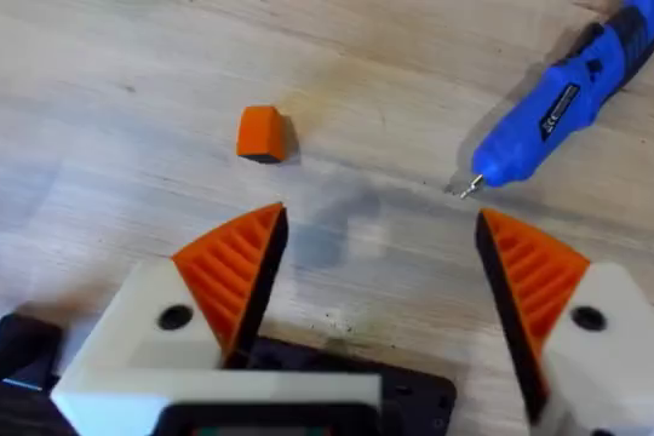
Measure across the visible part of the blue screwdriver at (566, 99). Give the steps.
Real size ~ 5.2 cm
Edge pixels: (542, 77), (591, 122)
Size in the image = sqrt((591 - 542)**2 + (122 - 77)**2) = 67 px
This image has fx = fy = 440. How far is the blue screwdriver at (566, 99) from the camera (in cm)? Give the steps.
Depth = focal length * real size / size in the image = 440 * 5.2 / 67 = 34.1 cm
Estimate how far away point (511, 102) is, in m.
0.373
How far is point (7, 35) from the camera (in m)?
0.342
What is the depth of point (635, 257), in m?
0.385
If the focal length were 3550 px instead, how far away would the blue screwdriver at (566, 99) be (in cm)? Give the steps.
Depth = focal length * real size / size in the image = 3550 * 5.2 / 67 = 275.5 cm
